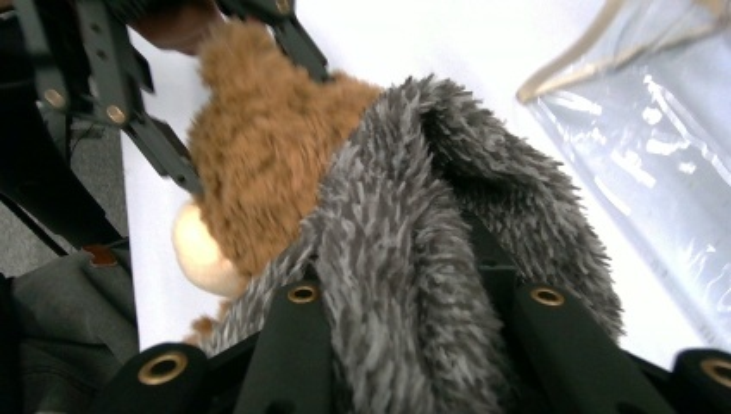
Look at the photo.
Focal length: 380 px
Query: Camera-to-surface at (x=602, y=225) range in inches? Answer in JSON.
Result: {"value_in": 9.5}
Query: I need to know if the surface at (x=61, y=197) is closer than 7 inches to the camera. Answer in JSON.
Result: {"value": false}
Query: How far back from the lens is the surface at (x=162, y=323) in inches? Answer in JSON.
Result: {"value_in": 9.0}
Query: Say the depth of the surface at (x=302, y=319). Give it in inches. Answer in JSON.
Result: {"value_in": 2.6}
